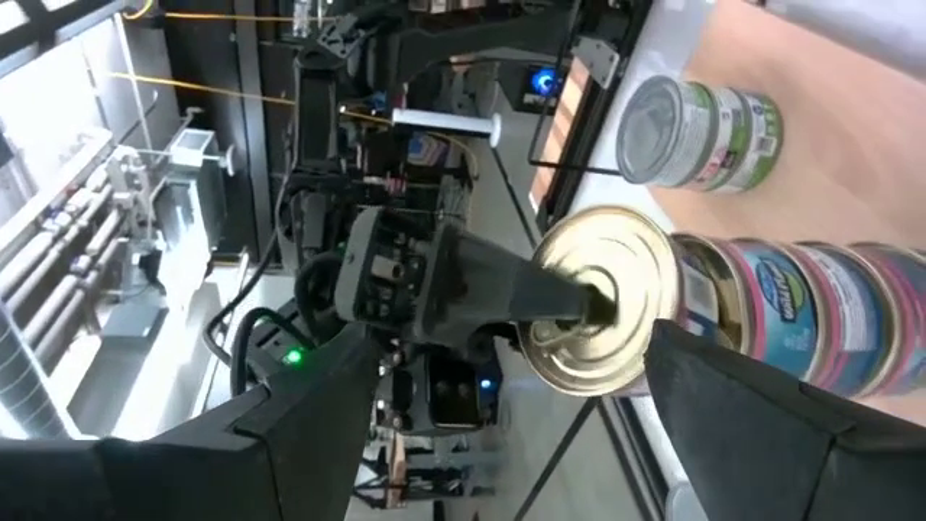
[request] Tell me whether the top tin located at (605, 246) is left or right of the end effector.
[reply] Right
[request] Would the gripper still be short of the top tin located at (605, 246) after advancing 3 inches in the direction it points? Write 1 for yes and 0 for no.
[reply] 1
